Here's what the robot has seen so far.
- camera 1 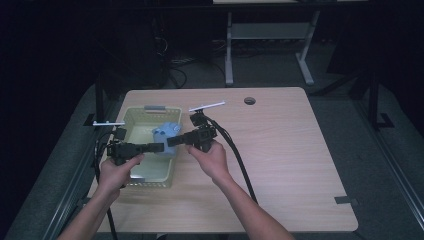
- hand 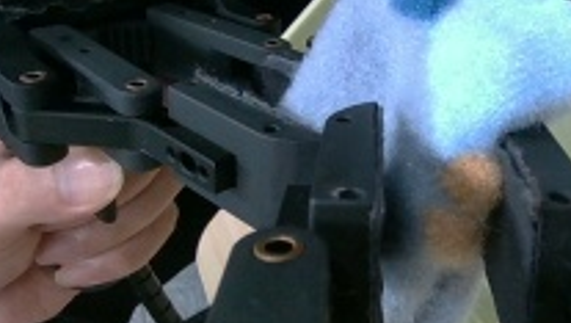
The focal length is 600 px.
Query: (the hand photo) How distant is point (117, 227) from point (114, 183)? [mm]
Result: 46
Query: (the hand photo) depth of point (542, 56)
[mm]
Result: 79
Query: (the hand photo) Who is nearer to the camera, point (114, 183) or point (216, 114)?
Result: point (216, 114)
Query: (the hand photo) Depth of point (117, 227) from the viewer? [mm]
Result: 205
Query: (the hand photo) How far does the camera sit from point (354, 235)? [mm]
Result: 64
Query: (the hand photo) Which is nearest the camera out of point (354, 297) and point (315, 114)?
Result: point (354, 297)
